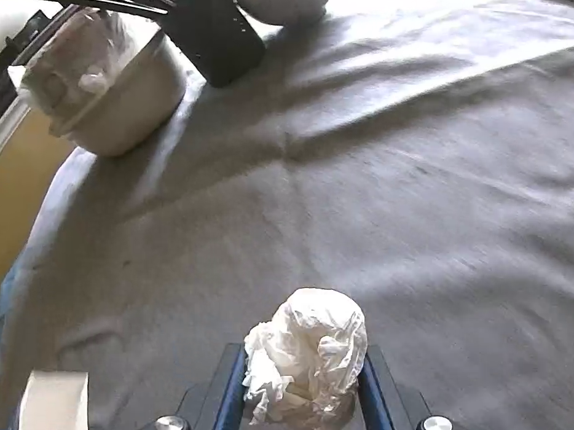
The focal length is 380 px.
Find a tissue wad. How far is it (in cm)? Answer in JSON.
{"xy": [311, 363], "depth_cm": 10.6}
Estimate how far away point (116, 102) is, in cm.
31.5
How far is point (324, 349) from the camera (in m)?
0.105
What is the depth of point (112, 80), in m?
0.297
